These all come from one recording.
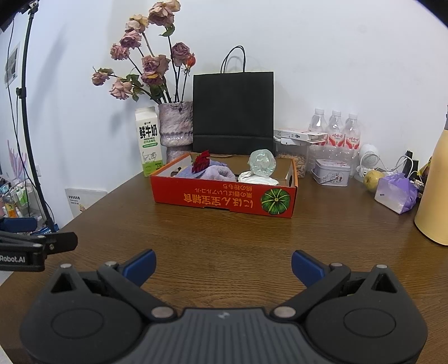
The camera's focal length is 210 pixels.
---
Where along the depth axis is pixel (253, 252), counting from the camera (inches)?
12.9

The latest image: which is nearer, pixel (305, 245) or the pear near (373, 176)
pixel (305, 245)

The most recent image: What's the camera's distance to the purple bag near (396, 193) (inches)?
15.8

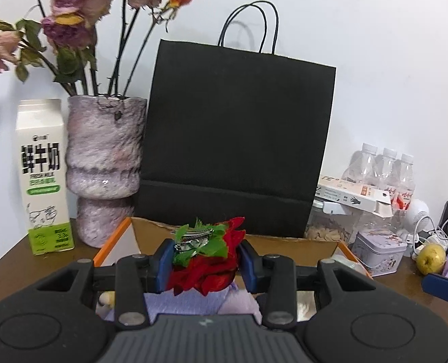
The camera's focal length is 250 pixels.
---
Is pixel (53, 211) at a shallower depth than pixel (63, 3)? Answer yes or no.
no

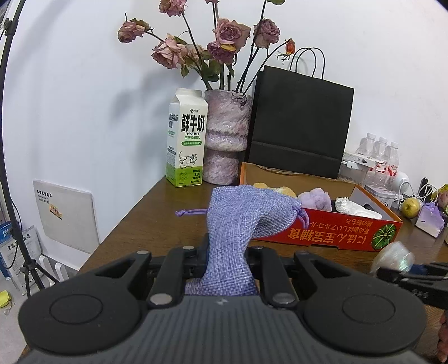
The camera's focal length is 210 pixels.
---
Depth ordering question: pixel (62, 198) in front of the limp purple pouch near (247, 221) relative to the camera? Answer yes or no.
no

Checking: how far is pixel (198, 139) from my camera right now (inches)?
18.8

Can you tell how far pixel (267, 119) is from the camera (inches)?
19.2

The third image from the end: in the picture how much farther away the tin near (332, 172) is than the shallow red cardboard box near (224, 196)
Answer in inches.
5.0

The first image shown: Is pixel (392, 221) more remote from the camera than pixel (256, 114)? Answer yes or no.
no

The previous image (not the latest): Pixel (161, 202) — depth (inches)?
13.8

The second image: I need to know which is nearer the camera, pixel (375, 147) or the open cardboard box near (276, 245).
open cardboard box near (276, 245)

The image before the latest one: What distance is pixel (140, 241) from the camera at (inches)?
13.8

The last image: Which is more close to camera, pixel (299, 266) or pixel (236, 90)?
pixel (299, 266)

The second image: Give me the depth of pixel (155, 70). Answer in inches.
12.0

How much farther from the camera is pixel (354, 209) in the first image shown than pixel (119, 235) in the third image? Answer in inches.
5.9

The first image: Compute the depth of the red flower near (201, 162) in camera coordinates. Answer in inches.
18.8

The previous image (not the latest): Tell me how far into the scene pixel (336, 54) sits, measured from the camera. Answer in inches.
16.2

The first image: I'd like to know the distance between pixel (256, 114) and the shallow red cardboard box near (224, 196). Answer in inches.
11.4

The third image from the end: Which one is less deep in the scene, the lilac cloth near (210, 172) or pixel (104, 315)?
pixel (104, 315)

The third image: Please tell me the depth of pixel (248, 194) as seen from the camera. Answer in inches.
6.0

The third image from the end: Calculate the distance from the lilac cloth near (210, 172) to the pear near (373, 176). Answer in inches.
18.4

